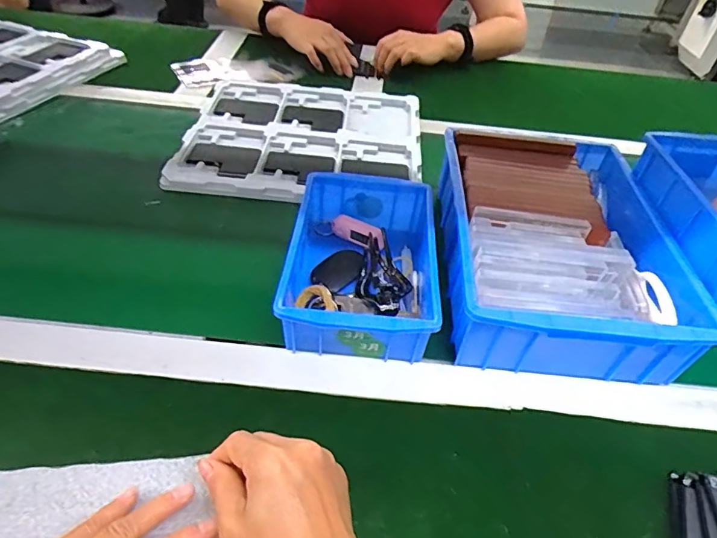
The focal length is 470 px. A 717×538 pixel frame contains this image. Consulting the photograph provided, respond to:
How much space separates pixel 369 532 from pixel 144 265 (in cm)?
75.0

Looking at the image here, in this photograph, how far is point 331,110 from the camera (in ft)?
2.273

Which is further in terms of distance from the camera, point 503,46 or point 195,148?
point 503,46

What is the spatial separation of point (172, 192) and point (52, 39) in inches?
16.16

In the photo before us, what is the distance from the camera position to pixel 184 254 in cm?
90.3

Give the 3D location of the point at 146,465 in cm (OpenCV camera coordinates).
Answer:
(-15.0, 14.0, 33.1)

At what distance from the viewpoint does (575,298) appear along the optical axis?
0.382 meters

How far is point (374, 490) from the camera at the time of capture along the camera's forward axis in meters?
0.332

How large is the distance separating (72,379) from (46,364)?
27 mm

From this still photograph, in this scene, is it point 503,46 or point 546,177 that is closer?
point 546,177

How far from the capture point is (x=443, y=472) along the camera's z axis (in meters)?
0.345

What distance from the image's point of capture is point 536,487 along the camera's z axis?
1.120 ft

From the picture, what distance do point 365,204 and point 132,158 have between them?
0.337 meters

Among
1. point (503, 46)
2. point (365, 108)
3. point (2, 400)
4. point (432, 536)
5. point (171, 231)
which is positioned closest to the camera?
point (432, 536)

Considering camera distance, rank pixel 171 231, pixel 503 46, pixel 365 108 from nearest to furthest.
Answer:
pixel 171 231
pixel 365 108
pixel 503 46

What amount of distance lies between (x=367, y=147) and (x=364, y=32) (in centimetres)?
35.8

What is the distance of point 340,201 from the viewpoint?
20.05 inches

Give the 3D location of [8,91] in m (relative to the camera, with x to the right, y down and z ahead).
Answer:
(-0.439, -0.223, 0.584)

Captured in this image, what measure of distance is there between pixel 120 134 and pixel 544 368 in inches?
23.85

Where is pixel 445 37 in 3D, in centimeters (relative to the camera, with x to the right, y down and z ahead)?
(14.5, -38.7, 77.9)

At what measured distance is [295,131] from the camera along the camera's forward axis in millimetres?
643

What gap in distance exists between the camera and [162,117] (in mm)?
690

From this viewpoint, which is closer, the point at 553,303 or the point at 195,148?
the point at 553,303
